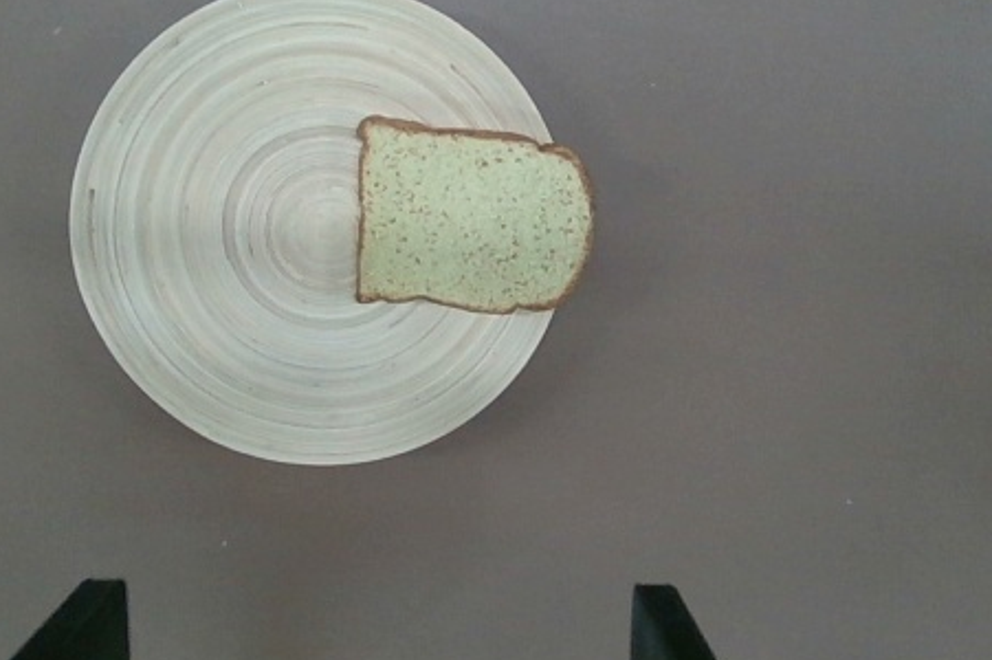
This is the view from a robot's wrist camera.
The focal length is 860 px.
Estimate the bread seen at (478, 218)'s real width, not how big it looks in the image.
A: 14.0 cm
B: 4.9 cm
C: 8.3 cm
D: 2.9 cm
A
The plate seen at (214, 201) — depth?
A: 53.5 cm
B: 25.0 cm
A
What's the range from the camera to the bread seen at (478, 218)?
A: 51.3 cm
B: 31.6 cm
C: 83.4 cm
A
